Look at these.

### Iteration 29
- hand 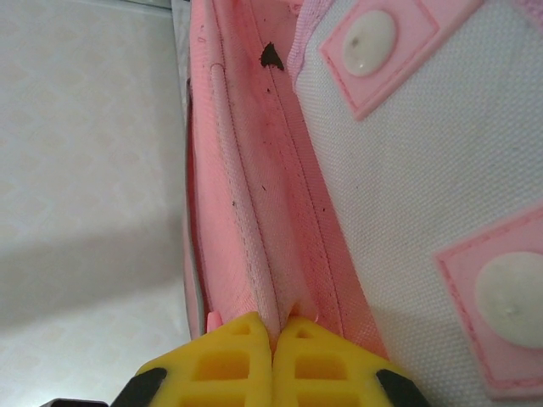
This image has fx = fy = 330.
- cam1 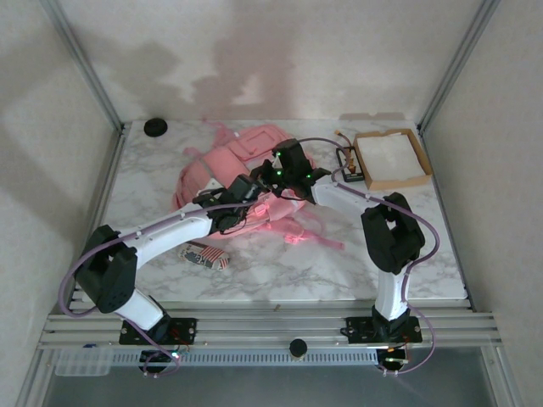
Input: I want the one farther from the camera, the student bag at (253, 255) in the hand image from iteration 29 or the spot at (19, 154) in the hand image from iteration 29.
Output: spot at (19, 154) in the hand image from iteration 29

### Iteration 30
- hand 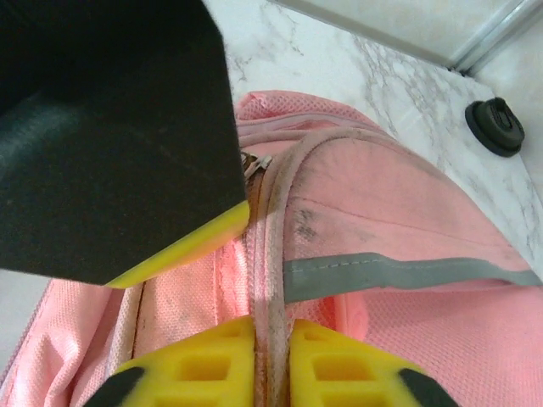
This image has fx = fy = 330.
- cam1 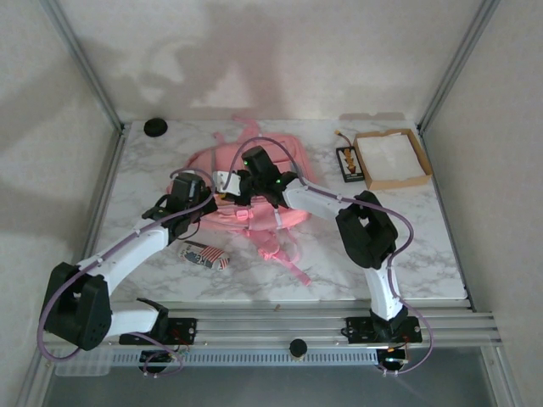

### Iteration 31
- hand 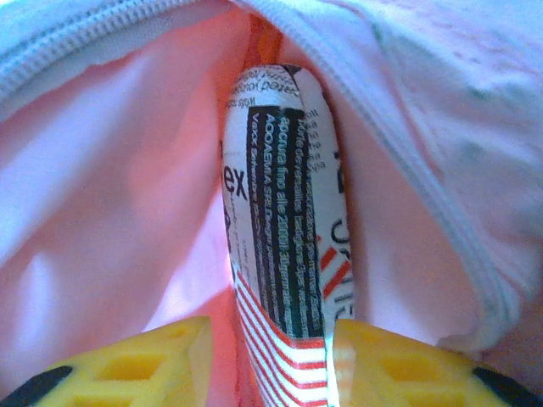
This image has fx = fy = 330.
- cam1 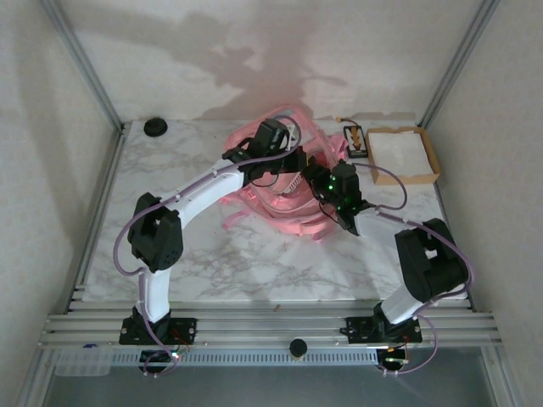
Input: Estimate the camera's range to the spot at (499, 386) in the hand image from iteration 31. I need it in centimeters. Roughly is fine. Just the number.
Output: 6
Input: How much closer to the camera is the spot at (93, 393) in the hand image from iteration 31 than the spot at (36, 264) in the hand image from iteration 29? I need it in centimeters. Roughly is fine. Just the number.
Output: 45
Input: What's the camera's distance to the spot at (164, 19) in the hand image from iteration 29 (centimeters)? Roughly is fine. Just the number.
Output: 61
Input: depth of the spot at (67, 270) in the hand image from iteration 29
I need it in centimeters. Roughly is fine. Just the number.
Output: 53
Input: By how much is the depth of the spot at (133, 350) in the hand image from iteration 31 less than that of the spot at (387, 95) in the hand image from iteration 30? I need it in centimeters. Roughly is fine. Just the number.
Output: 33
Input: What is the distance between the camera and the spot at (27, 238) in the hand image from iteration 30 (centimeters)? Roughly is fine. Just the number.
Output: 5
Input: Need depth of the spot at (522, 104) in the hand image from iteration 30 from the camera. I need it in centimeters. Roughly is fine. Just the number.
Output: 47
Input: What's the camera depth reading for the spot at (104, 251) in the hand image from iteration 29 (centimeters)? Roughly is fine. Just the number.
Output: 56
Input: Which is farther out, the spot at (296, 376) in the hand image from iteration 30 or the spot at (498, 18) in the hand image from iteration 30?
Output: spot at (498, 18) in the hand image from iteration 30
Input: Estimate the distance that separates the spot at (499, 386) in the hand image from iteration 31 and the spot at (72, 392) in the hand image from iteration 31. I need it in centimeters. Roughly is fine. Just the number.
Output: 7
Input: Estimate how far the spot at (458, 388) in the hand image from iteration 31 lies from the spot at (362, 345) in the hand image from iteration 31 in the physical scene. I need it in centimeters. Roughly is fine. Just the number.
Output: 2
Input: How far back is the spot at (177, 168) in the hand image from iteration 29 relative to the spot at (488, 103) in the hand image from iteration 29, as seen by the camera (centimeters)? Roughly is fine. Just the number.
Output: 56
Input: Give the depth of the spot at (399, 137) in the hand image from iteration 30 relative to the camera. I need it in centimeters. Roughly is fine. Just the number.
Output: 37
